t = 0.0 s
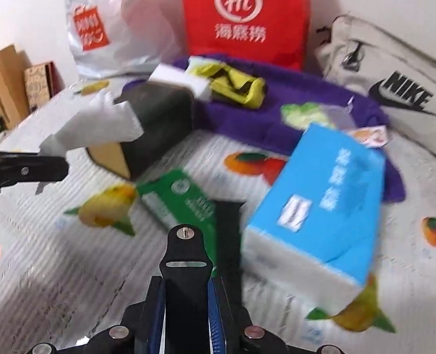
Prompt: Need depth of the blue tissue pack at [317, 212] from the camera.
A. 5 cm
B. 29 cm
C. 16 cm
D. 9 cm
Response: C.

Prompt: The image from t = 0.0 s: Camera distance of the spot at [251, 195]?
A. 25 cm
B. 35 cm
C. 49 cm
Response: A.

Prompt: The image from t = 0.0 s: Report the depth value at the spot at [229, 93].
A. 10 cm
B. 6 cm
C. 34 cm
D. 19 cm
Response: C.

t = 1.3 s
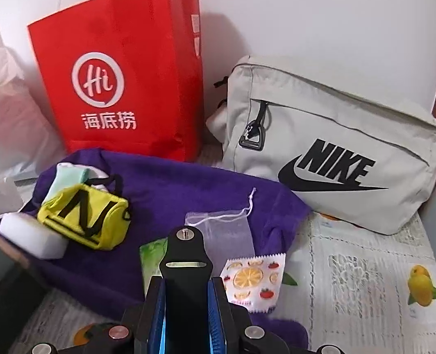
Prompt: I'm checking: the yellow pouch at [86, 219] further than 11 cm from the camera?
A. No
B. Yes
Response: B.

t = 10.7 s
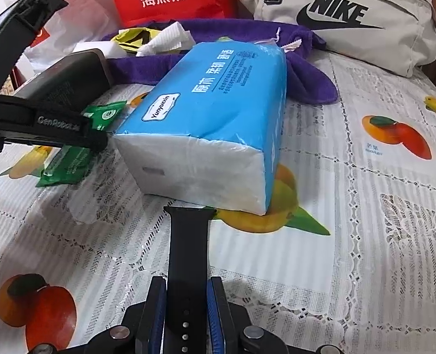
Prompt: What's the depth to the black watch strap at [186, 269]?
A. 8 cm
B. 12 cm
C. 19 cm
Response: B.

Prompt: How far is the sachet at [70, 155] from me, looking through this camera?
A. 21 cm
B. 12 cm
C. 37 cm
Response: A.

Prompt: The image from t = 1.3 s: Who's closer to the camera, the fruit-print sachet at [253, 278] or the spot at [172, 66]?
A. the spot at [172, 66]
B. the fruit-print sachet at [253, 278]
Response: B.

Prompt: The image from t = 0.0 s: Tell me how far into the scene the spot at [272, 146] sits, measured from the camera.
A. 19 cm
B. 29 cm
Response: B.

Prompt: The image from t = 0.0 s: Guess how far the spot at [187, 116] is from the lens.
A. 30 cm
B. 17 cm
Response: A.

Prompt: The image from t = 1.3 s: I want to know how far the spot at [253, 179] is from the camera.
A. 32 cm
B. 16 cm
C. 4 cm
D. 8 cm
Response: A.

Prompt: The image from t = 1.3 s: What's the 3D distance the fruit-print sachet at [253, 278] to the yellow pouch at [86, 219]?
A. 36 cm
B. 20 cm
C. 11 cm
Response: B.

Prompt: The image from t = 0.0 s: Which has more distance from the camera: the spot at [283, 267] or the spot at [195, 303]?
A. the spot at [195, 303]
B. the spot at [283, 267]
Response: B.

